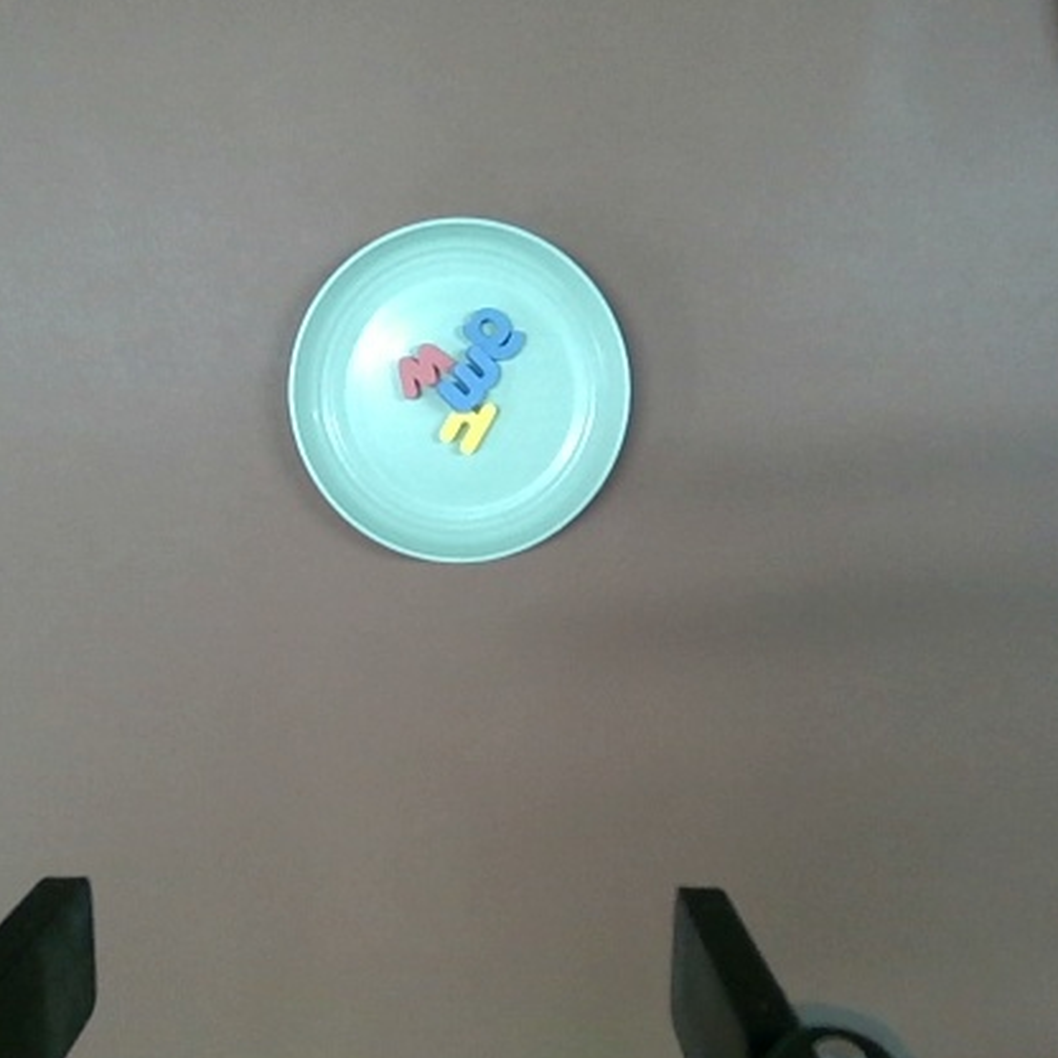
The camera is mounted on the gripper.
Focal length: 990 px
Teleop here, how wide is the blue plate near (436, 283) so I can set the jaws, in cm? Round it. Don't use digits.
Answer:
twenty centimetres
